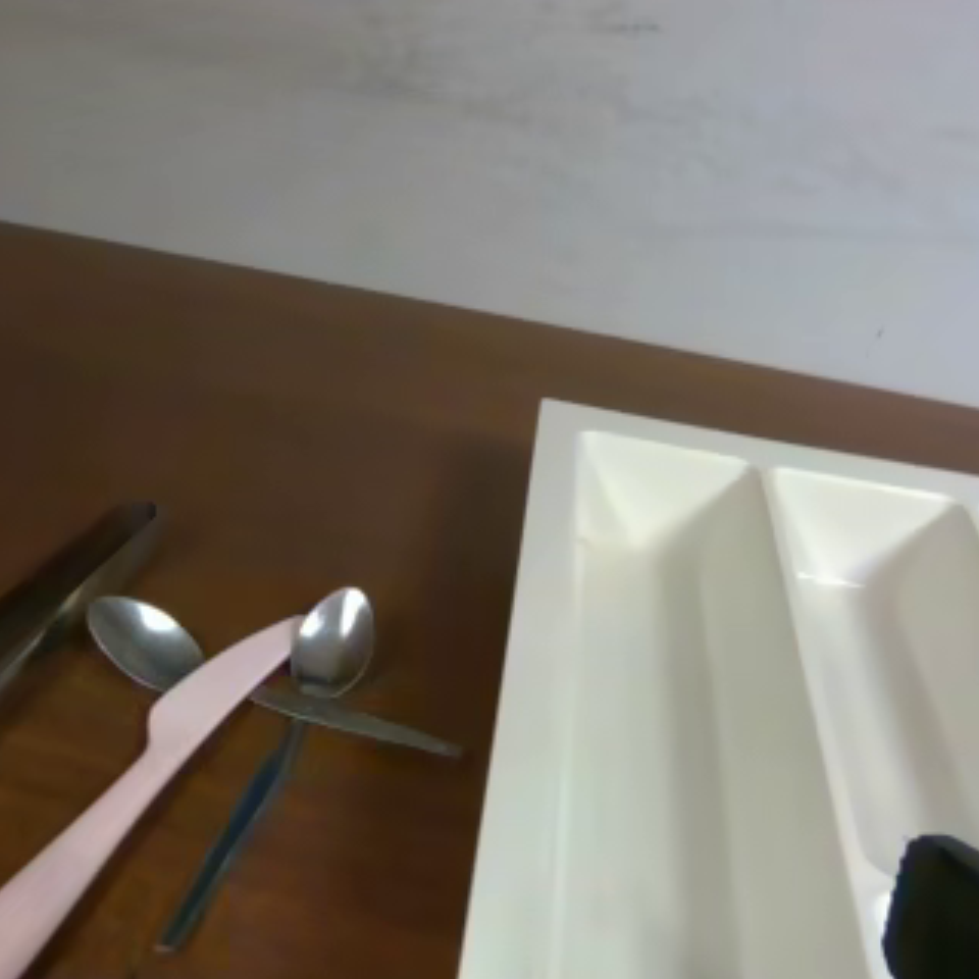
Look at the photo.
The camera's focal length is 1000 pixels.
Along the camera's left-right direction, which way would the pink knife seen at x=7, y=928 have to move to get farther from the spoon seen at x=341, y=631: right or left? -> Left.
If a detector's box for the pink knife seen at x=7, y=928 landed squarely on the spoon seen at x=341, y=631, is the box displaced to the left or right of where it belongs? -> Right.
